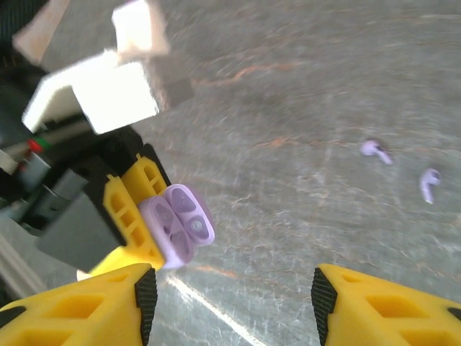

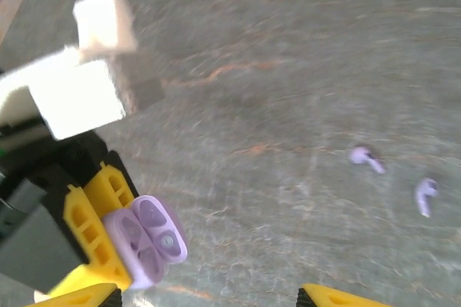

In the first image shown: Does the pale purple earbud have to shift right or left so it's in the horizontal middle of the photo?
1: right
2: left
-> 2
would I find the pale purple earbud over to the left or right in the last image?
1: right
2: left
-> 1
